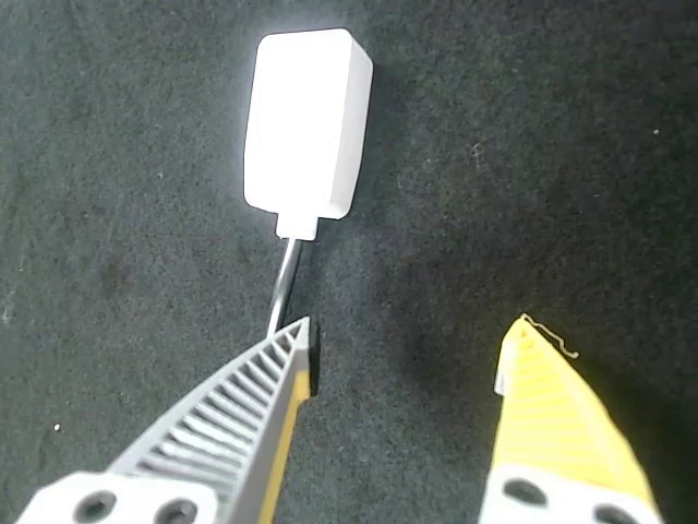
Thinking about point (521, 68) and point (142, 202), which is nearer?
point (521, 68)

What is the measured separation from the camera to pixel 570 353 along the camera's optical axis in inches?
4.92

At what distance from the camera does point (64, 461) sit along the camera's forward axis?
0.187 meters

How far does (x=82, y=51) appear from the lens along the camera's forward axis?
7.77 inches

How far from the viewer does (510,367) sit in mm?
110

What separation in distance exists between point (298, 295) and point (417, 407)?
48 mm

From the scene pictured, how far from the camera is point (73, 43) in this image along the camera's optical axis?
0.655 ft

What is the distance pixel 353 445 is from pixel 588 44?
12.6cm

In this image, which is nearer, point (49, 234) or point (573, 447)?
point (573, 447)

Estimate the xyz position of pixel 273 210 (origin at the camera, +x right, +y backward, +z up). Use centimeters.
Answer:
(-1.9, -14.6, 1.3)

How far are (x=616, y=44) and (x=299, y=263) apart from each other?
0.104 meters

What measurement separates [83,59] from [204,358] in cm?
12.9

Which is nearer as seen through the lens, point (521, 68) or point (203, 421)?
point (203, 421)

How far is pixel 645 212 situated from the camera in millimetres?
121

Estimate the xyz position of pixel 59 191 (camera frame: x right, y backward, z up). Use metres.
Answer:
(-0.109, -0.197, 0.025)

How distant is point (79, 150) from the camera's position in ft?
0.637

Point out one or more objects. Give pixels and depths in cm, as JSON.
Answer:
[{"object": "white block", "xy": [308, 121], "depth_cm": 13.6}]

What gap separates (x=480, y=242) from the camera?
0.135 meters
